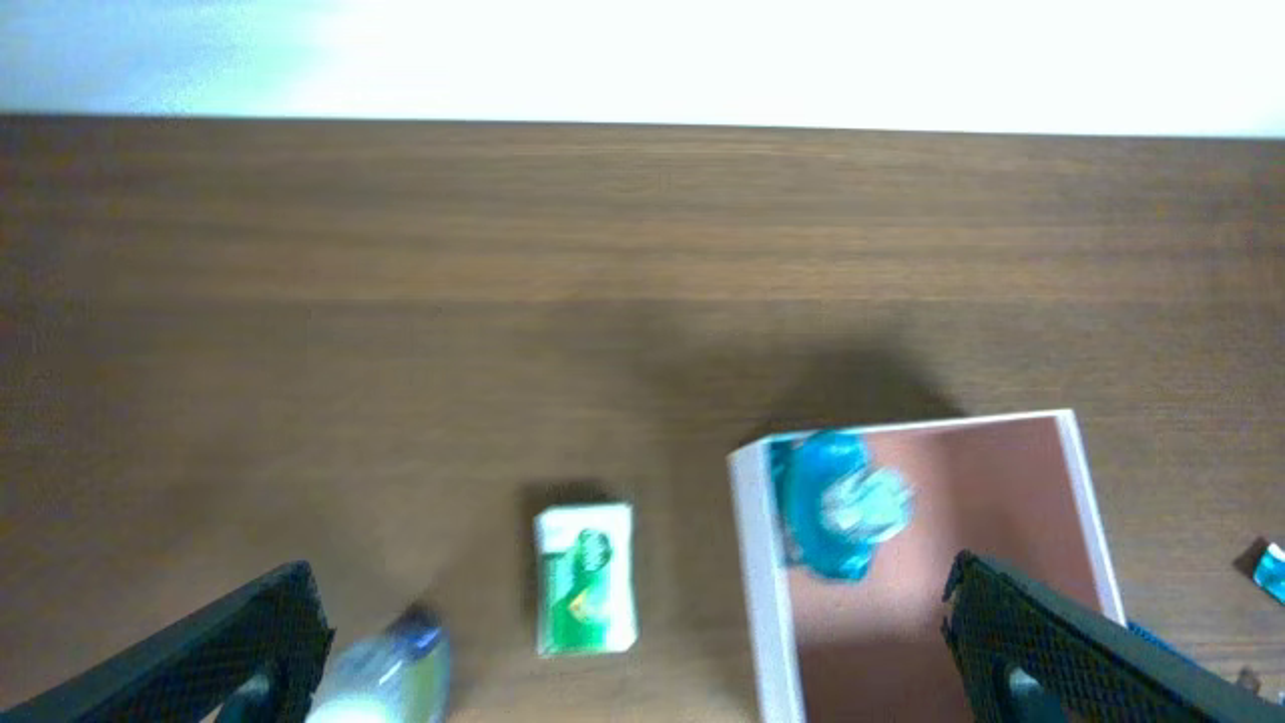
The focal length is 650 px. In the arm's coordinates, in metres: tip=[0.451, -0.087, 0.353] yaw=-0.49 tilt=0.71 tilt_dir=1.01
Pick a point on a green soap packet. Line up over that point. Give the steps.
Green soap packet: at (587, 621)
Going straight down, the gripper lands at: (606, 545)
Gap right in the image ≈ -0.010 m
Gap up in the image ≈ -0.046 m
Image right, in the arm's axes = (cos(yaw), sin(yaw)) = (cos(-0.49), sin(-0.49)) = (0.882, -0.471)
Image up, in the arm's axes = (-sin(yaw), cos(yaw)) = (0.471, 0.882)
Move = gap right × image right + gap up × image up = -0.010 × (0.882, -0.471) + (-0.046) × (0.471, 0.882) = (-0.030, -0.036) m
Goal = tip + move = (0.451, -0.087) + (-0.030, -0.036) = (0.421, -0.123) m
Distance to move = √((-0.030)² + (-0.036)²) = 0.047 m
Lined up to begin with (within 0.02 m)? 0.047 ≥ 0.02, so no
